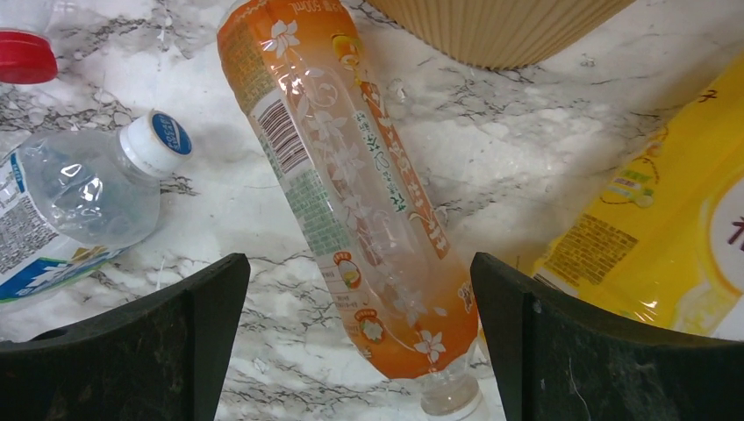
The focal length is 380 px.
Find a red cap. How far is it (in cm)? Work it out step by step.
Location: (26, 56)
Opposite edges: (28, 32), (28, 83)
Span in pixels = 83 - 32 = 51 px
Physical span ≈ 2.7 cm
Depth = focal length * physical span / span in pixels = 380 * 2.7 / 51 = 20.1 cm
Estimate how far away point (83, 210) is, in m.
0.180
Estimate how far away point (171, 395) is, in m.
0.093
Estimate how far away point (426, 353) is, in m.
0.158
